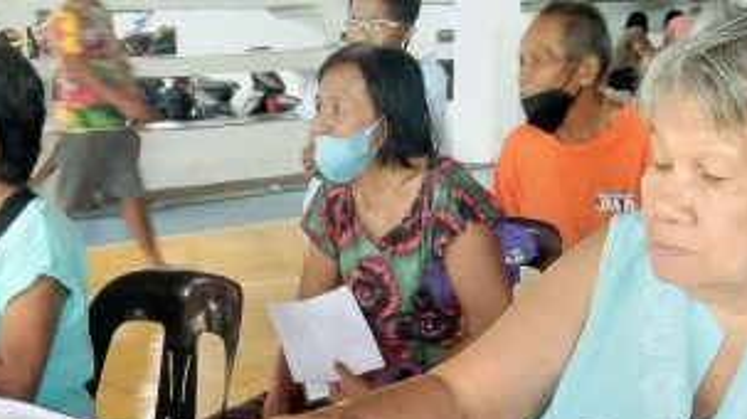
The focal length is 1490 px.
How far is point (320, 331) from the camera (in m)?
2.99
